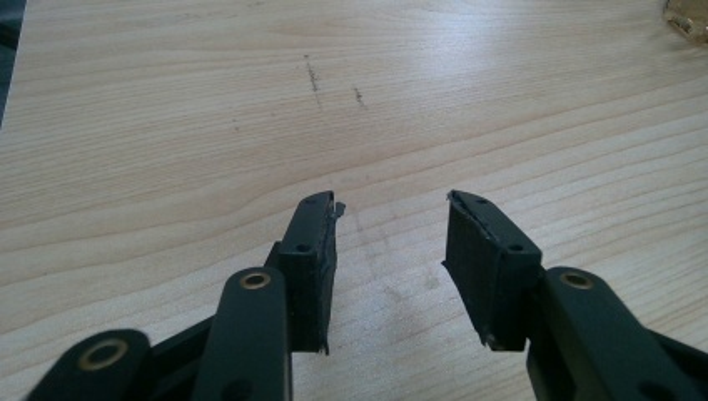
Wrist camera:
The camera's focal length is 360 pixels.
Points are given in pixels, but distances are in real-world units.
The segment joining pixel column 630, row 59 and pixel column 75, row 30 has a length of 32 centimeters.
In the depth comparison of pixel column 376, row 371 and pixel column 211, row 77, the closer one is pixel column 376, row 371.
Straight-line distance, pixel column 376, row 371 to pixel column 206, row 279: 7 centimeters.
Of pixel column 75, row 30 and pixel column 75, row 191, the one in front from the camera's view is pixel column 75, row 191.
